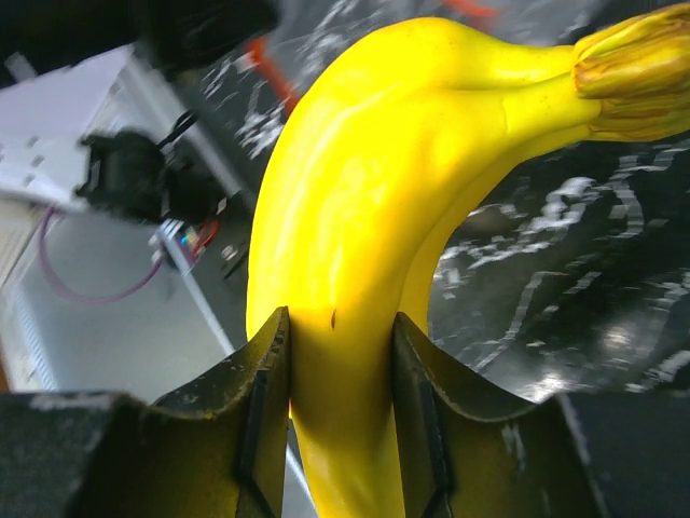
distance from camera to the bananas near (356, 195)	11.5 cm
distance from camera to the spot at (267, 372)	8.9 cm
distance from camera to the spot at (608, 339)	30.0 cm
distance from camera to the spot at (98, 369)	60.9 cm
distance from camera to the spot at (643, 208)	29.6 cm
